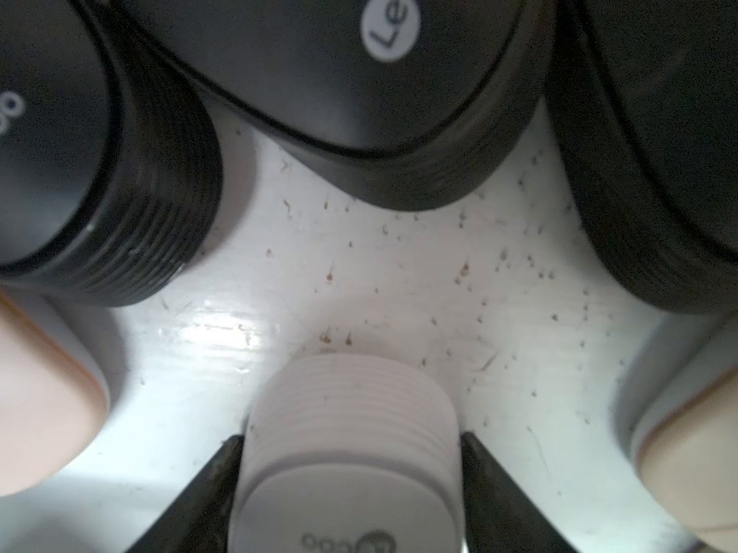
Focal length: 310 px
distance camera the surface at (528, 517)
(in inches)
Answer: Its depth is about 2.6 in.
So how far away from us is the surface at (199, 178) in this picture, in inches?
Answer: Maybe 2.6 in.
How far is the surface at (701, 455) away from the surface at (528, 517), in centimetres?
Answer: Roughly 5.5 cm in a straight line.
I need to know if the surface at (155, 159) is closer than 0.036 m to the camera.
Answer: nope
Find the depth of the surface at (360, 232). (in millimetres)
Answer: I'd estimate 85 mm.
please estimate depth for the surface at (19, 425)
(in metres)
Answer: It's 0.072 m away.
